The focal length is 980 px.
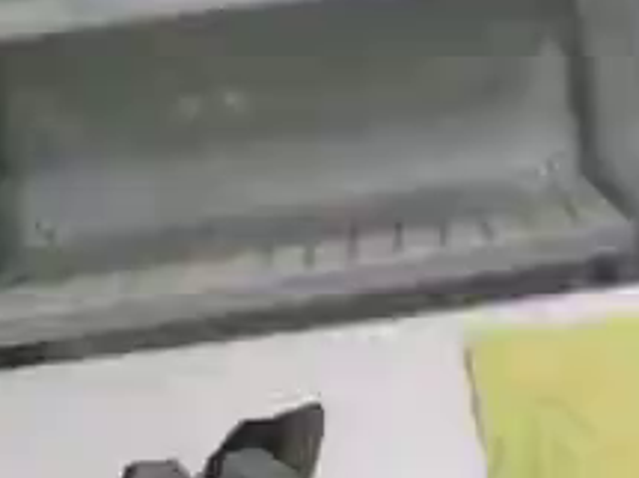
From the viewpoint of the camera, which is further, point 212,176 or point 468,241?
point 212,176

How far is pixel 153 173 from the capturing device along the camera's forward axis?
1.588m

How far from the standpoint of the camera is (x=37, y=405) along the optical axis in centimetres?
75.2

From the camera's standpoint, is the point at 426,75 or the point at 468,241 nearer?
the point at 468,241

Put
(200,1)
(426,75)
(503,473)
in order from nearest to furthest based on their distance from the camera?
(503,473) < (200,1) < (426,75)

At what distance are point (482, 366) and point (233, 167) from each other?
970 millimetres

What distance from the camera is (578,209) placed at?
1.295 metres

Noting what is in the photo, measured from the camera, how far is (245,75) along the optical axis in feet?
5.088

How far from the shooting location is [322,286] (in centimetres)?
122.1

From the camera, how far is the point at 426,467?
1.808 ft

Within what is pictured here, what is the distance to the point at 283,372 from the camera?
0.722 metres

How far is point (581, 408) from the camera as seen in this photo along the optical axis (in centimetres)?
57.7

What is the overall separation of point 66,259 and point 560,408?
1.044 m

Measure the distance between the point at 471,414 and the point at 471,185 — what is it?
3.084 feet

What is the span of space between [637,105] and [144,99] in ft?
2.564

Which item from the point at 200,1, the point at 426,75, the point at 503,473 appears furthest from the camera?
the point at 426,75

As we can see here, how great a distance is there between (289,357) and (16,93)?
987 millimetres

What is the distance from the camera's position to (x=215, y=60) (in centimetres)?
154.9

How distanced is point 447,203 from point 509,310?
2.259 feet

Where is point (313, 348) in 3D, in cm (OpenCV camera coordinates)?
(-0.1, 8.2, 75.6)

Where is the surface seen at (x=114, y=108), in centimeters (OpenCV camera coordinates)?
(-31.0, -20.4, 157.3)

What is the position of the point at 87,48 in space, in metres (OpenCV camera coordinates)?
(-0.348, -0.293, 1.560)
